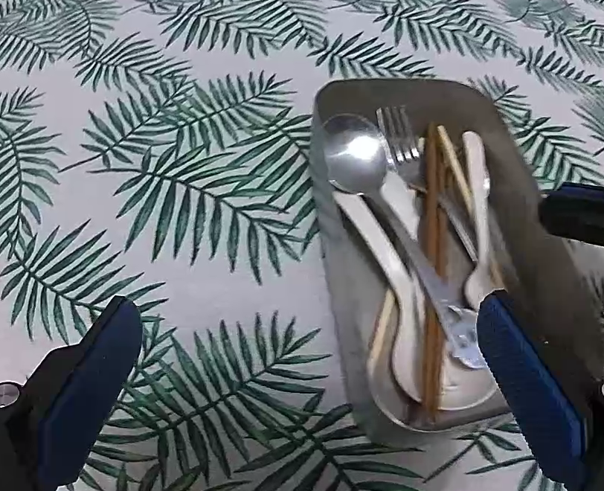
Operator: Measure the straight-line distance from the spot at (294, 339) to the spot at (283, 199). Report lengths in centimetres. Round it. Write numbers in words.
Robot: nine centimetres
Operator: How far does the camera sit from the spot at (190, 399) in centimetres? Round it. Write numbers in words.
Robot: twenty-two centimetres
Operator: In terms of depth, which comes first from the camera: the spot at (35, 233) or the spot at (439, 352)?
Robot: the spot at (439, 352)
